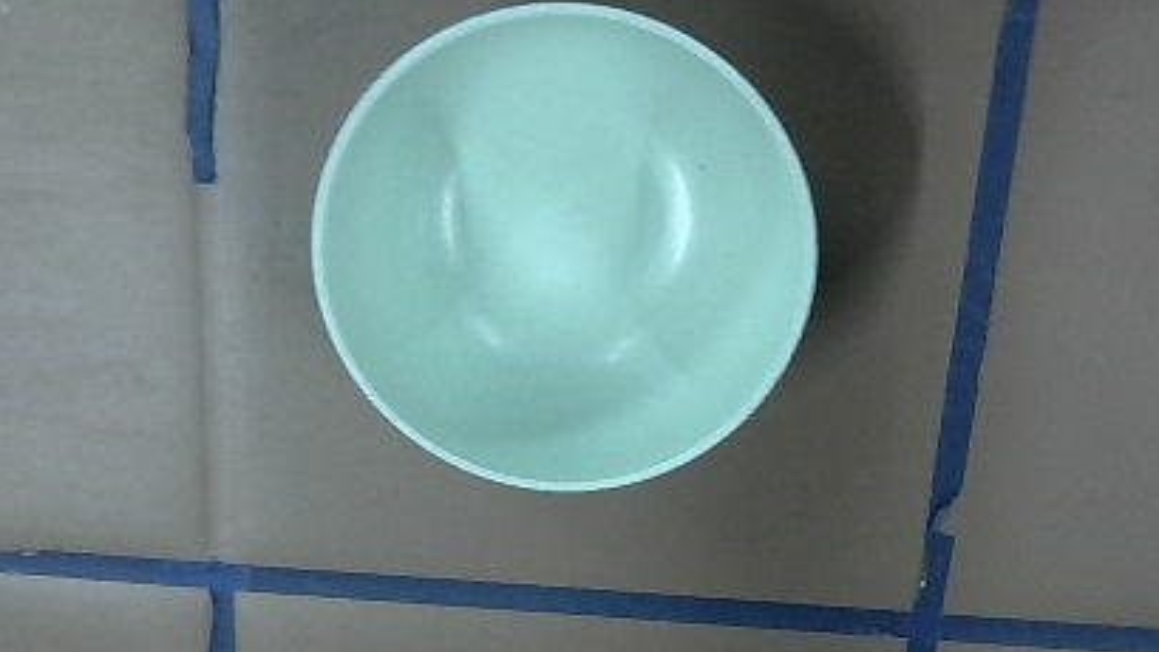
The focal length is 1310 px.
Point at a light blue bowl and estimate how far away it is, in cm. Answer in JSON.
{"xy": [565, 225], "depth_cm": 39.8}
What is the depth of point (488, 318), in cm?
40.1
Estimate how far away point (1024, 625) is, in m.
0.434
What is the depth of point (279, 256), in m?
0.412
